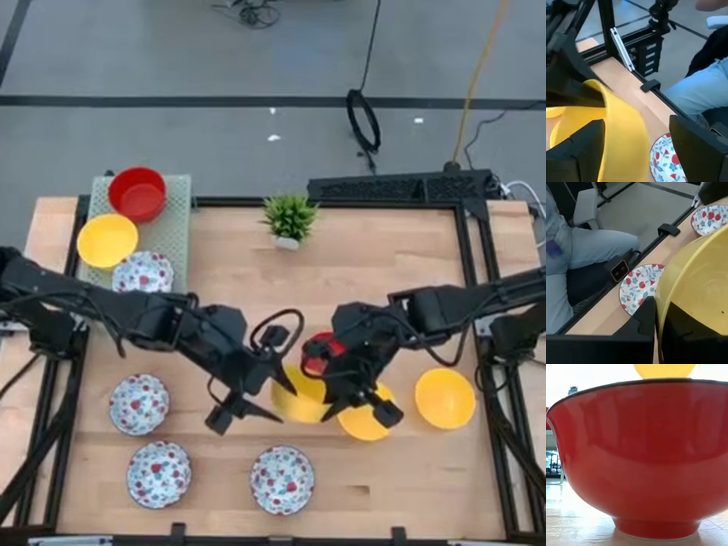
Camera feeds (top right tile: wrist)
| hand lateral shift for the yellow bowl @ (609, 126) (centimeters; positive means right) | -1.8 |
